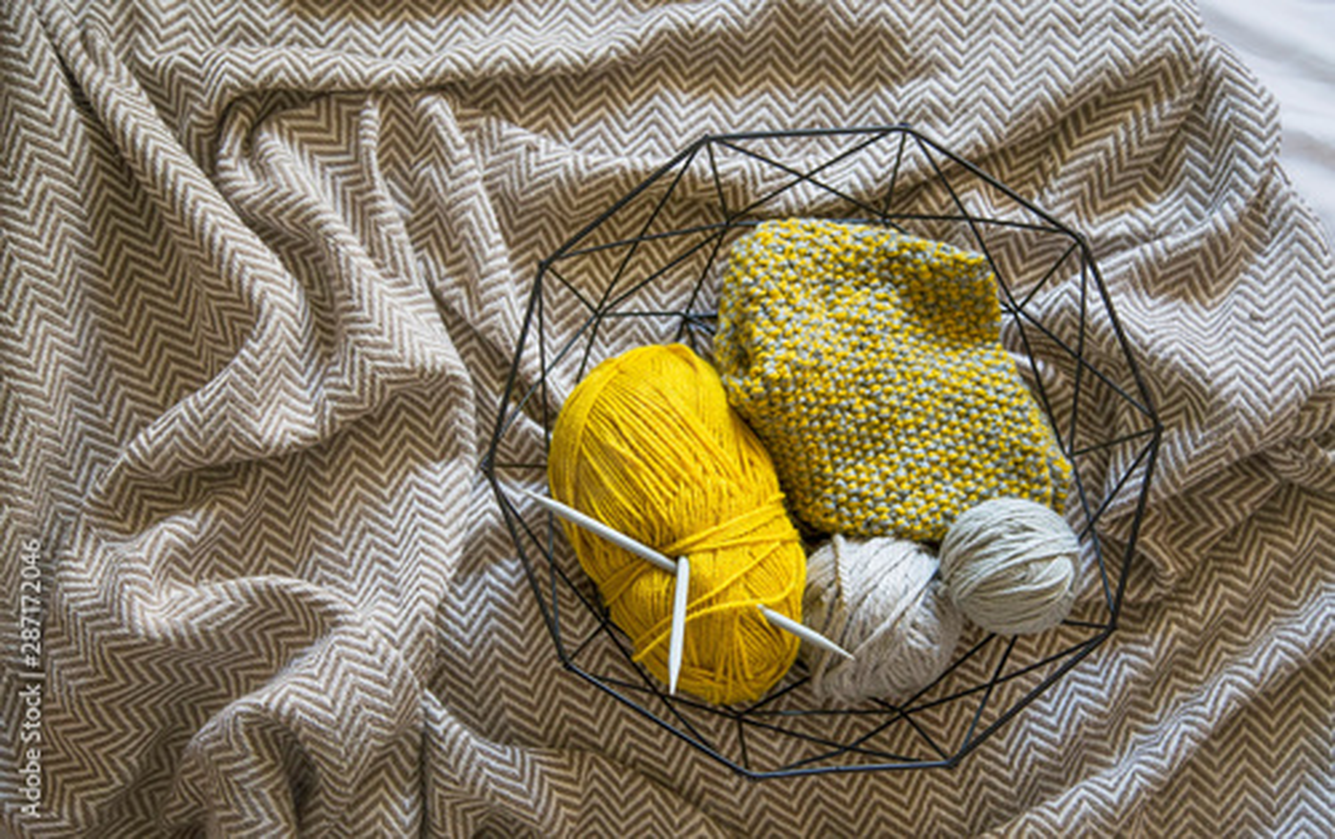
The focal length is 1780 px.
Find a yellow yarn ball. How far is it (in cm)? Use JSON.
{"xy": [682, 509], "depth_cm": 78.6}
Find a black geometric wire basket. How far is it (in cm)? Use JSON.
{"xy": [676, 303], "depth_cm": 90.5}
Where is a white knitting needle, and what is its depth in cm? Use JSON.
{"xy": [671, 567], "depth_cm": 78.3}
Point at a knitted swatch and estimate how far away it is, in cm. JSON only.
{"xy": [879, 378], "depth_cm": 83.0}
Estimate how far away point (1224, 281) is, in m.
0.896
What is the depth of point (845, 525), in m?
0.827
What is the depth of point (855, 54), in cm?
92.0
